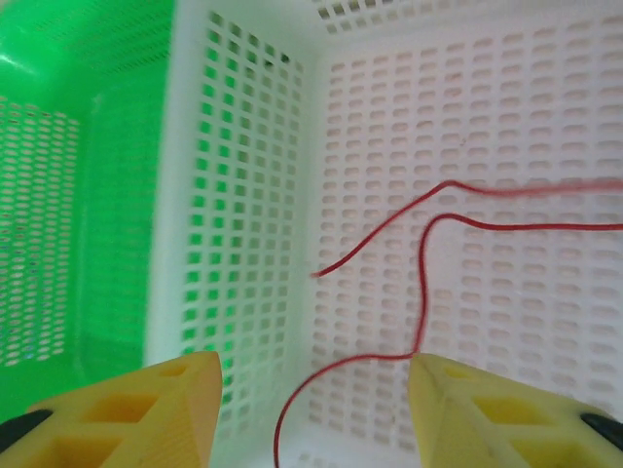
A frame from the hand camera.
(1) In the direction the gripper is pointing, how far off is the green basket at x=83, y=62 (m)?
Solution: 0.32
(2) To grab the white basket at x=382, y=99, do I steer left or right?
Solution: right
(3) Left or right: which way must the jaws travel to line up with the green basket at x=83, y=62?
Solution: left
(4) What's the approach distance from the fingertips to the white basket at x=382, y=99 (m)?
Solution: 0.19
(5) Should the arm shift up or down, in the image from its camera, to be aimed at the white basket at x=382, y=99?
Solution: up
